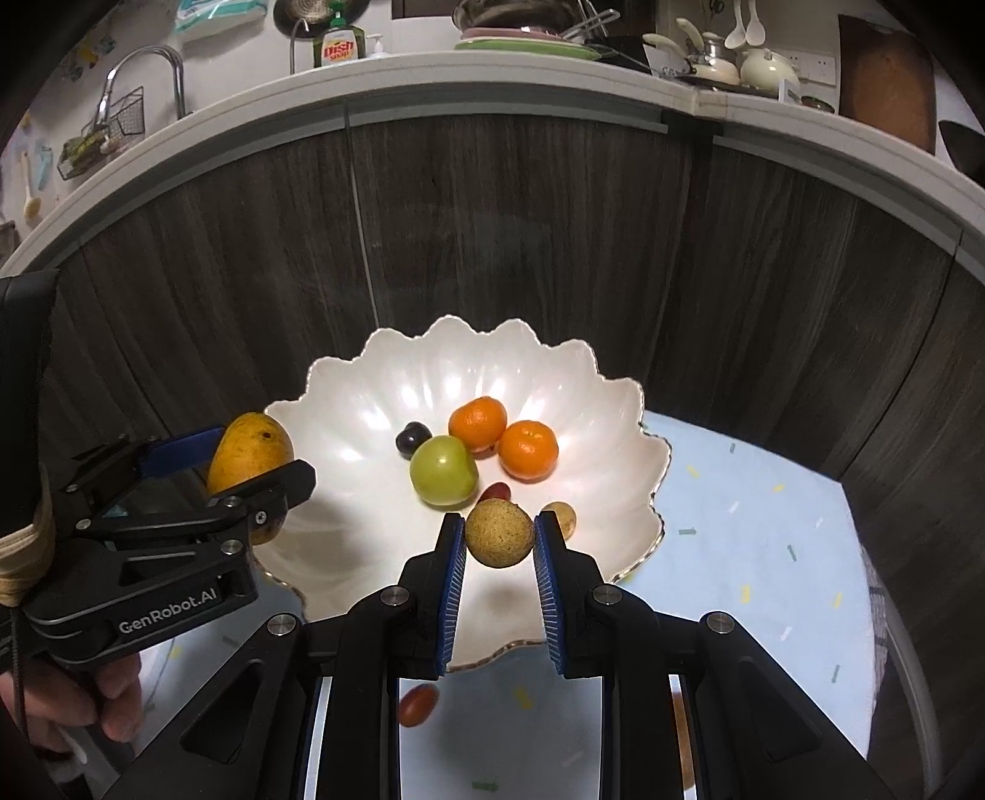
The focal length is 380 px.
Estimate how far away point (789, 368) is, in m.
0.344
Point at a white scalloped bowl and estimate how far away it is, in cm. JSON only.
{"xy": [344, 405], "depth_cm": 30.2}
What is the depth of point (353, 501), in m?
0.267
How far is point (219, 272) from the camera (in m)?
0.332
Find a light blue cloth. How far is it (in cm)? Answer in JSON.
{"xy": [769, 554], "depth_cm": 22.9}
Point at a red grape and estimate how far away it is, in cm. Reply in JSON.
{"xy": [418, 705], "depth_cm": 16.6}
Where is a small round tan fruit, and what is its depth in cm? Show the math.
Location: (499, 533)
Edge pixels: (476, 502), (520, 562)
Size in pixels = √((520 - 476)² + (562 - 502)²) = 74 px
Actual size ≈ 2.3 cm
Distance from the camera = focal length · actual size / size in pixels = 380 · 2.3 / 74 = 11.8 cm
